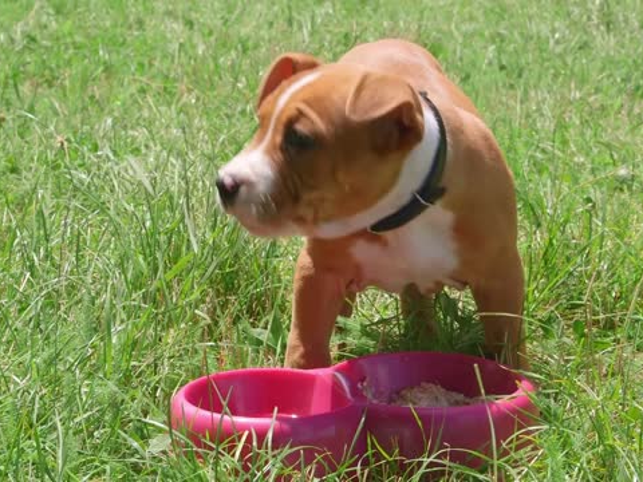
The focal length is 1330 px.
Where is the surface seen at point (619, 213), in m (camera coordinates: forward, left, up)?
(3.97, -0.89, 0.08)

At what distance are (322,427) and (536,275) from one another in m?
1.08

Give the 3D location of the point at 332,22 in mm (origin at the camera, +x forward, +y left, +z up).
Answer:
(6922, -59, 1144)

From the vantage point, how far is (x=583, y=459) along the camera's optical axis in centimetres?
254

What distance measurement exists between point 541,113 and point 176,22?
254cm

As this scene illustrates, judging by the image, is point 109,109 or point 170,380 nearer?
point 170,380

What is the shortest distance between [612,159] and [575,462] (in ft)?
7.22

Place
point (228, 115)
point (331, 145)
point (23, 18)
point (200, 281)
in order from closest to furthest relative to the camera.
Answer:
point (331, 145) < point (200, 281) < point (228, 115) < point (23, 18)

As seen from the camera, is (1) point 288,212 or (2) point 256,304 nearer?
(1) point 288,212

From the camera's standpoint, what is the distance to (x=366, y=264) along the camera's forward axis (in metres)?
3.05

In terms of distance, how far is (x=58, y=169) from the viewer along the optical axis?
14.1 feet

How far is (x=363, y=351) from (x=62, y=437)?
121 cm

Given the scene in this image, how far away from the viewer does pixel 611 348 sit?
3196 millimetres

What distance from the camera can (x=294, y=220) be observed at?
8.98 ft

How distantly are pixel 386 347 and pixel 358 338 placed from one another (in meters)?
0.10

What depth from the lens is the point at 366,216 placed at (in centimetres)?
285

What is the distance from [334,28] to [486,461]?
4.32 meters

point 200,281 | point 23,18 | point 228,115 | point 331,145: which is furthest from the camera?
point 23,18

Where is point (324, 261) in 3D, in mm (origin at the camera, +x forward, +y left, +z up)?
(3065, -8, -48)

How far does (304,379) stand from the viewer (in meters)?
2.99

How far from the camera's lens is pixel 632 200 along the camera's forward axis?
4244 millimetres

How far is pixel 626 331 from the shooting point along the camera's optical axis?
314 cm

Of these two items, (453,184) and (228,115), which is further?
(228,115)
